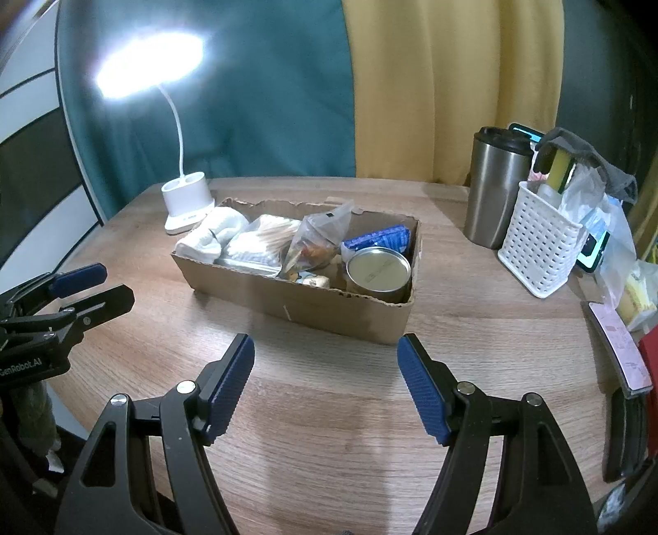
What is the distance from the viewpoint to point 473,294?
0.26 meters

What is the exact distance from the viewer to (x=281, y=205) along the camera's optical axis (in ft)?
0.99

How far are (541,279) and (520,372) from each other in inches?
4.81

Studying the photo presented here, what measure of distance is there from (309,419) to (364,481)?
2.75 inches

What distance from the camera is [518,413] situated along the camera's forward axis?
0.193 ft

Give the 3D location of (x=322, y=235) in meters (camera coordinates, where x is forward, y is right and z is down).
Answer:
(0.240, -0.006, -0.034)

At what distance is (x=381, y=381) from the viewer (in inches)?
7.97

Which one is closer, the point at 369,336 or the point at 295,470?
the point at 295,470

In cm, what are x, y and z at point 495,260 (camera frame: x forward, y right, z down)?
(30.0, 23.6, -1.4)

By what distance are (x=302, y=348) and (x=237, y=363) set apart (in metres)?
0.15

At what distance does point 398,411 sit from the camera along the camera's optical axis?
0.18 m

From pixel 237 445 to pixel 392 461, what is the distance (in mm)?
125

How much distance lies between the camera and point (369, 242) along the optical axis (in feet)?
0.79

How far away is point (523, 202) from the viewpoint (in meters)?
0.23

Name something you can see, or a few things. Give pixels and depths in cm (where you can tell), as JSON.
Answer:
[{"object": "clear snack bag", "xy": [317, 242]}, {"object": "steel tumbler", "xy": [496, 184], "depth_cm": 25.5}, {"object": "gold tin can", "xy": [378, 269], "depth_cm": 21.1}, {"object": "white cloth", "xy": [214, 234], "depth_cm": 26.3}, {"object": "blue packet", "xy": [383, 238], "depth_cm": 24.5}, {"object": "lit white desk lamp", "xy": [187, 203], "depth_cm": 40.2}]

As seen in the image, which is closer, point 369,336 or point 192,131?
point 369,336

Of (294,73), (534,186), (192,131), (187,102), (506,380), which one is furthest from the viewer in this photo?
(192,131)

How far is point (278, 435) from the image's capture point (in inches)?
6.73
